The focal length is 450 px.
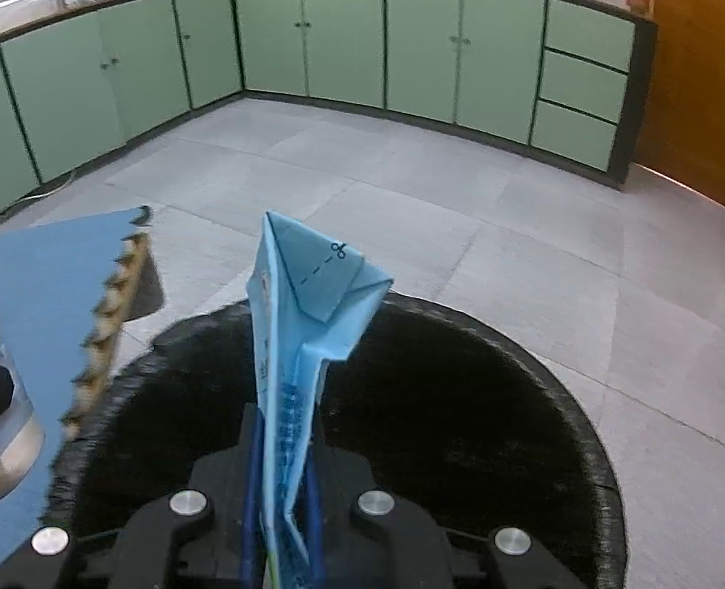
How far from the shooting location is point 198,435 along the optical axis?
0.929 feet

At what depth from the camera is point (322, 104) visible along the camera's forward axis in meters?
2.170

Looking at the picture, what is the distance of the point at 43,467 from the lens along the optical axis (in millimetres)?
214

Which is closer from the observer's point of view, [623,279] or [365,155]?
[623,279]

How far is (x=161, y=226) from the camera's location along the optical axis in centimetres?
132.9

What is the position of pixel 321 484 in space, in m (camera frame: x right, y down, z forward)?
(-0.008, 0.040, 0.088)

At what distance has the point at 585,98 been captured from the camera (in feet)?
4.904

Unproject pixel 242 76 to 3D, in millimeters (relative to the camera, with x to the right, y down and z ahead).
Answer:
(-644, -1267, 2271)

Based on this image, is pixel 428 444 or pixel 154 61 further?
pixel 154 61

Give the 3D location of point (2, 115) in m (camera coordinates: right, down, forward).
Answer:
(-1.333, -0.724, 1.181)

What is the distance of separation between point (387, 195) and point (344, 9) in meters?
1.034

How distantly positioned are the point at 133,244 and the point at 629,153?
1.823 metres

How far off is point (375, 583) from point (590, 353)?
1079 millimetres

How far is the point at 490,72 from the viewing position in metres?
1.648

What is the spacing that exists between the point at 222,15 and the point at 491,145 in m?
1.535

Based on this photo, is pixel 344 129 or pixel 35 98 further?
pixel 344 129

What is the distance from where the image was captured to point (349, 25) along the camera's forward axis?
1.807m

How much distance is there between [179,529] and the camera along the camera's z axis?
0.066 meters

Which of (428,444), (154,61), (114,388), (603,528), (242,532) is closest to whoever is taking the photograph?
(242,532)

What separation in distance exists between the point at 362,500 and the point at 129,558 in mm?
45

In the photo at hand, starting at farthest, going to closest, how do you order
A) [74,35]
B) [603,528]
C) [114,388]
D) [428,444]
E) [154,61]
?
1. [154,61]
2. [74,35]
3. [428,444]
4. [114,388]
5. [603,528]

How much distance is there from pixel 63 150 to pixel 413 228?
4.815 feet

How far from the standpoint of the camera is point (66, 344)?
290 millimetres
